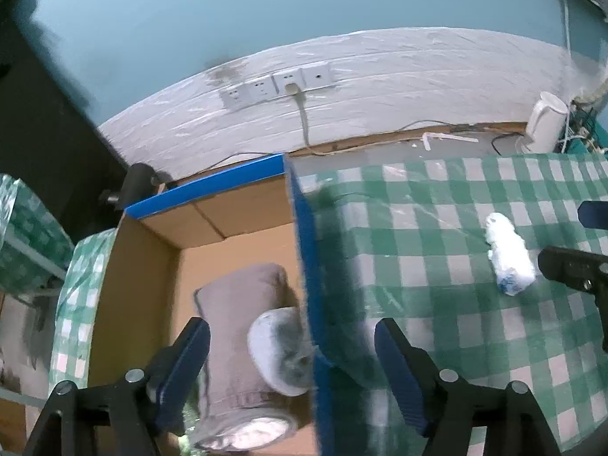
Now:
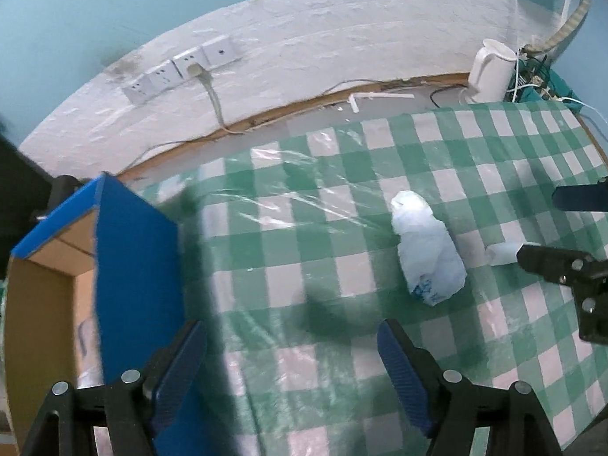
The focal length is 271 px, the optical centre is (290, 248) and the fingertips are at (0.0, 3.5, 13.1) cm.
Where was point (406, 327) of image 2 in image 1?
[492, 313]
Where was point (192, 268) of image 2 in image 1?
[331, 251]
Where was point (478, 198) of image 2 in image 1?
[539, 226]
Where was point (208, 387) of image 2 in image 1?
[339, 353]
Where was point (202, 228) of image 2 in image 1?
[343, 220]
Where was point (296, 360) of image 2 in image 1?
[419, 328]
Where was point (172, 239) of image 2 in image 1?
[313, 226]
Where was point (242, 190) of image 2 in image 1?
[377, 195]
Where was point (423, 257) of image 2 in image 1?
[509, 258]
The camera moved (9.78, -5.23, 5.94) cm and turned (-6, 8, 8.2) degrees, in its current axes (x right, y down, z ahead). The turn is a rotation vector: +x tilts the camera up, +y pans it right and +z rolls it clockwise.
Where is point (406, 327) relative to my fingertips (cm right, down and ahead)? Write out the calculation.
Match in image 1: (492, 313)
Lens distortion: noticeable, but triangulation still works here
With the camera's turn undone = (492, 313) rotated by (6, -8, -8.2) degrees = (441, 256)
Shift in y = 256 - 327 = -71 px
Pixels from centre = 256 - 248 = 8 px
Depth = (focal length × move down - pixels from centre × move ahead) / shift = (271 × (-5.23) - 8 × 5.94) / (-71) = (-1417.33 - 47.52) / (-71) = -1464.85 / (-71) = 20.6 cm
Right of the camera ≈ 9.7 cm
Down from the camera ≈ 6.6 cm
Offset = (right, down, depth) - fingertips = (9.7, 6.6, 20.6) - (0.0, 3.5, 13.1) = (9.7, 3.1, 7.5) cm
Between the fingers? no
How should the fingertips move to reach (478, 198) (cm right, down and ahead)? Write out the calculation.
Match in image 1: (539, 226)
Lens distortion: too large to triangulate
Depth ≈ 23.2 cm
Right of the camera ≈ 19.7 cm
Down from the camera ≈ -5.2 cm
Offset = (right, down, depth) - fingertips = (19.7, -5.2, 23.2) - (0.0, 3.5, 13.1) = (19.7, -8.7, 10.1) cm
Between the fingers? no
